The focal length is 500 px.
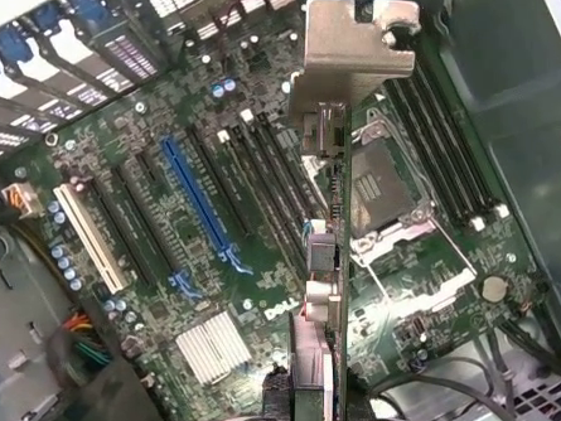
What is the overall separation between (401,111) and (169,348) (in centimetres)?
24.9

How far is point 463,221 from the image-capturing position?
14.44 inches

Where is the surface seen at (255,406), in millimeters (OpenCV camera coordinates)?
(-19, 152, 377)

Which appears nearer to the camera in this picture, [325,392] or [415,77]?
[325,392]

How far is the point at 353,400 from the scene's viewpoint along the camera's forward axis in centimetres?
12.9

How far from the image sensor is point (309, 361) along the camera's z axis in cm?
13.8

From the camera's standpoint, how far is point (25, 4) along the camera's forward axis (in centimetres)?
21.6

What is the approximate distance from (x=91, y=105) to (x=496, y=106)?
0.278m

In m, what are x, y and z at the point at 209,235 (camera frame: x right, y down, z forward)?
(-0.052, 0.018, 0.366)

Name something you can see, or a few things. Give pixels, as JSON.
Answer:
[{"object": "gpu", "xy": [317, 306]}]

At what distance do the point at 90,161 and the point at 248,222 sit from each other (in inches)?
4.92

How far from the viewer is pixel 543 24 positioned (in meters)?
0.233

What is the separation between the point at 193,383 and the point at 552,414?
0.880 ft

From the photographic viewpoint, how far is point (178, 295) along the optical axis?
1.223 feet

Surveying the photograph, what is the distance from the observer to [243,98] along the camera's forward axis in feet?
1.208

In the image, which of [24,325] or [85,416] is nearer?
[85,416]

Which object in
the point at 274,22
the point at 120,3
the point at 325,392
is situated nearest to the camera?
the point at 325,392

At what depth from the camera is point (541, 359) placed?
0.390 m
